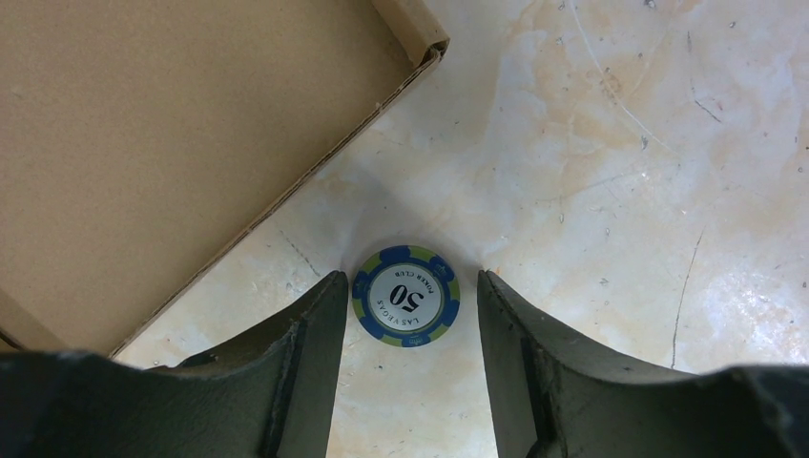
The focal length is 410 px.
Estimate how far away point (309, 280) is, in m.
0.15
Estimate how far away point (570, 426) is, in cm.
6.1
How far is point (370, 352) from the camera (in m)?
0.16
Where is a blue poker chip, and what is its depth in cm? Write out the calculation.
Position in the image: (405, 290)
Opposite edges: (405, 245), (405, 346)
Size in pixels = 346 - 245 = 101 px
Real size ≈ 3.9 cm
Depth = focal length × real size / size in pixels = 410 × 3.9 / 101 = 15.8 cm
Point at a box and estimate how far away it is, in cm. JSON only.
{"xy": [180, 104], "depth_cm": 13.8}
